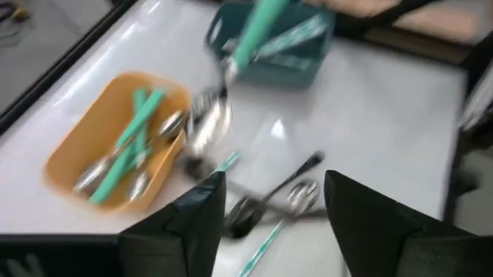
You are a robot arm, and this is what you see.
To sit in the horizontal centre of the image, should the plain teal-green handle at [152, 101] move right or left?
right
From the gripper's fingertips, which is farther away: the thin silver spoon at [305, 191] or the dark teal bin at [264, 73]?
dark teal bin
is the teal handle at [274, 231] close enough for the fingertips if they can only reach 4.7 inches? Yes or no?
No
